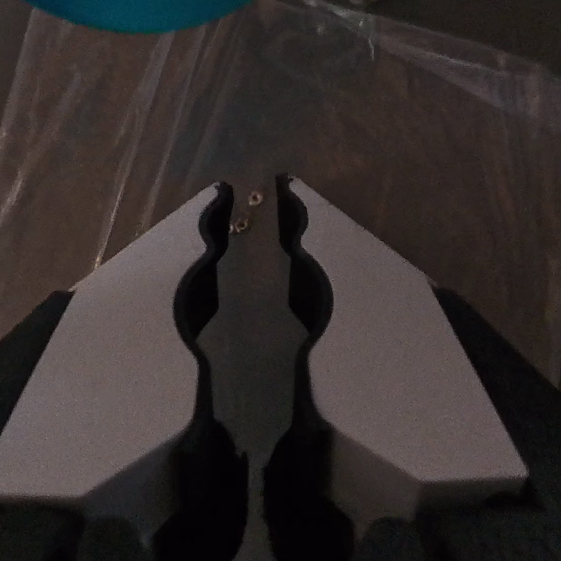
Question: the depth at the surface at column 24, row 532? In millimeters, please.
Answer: 61 millimeters.

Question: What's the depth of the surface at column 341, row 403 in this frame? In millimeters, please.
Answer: 77 millimeters.

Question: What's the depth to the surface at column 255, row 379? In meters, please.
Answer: 0.159 meters.

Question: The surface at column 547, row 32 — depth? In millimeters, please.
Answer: 166 millimeters.

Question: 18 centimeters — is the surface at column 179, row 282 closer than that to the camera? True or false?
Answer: True.

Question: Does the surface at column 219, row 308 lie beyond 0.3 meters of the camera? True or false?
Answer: False.

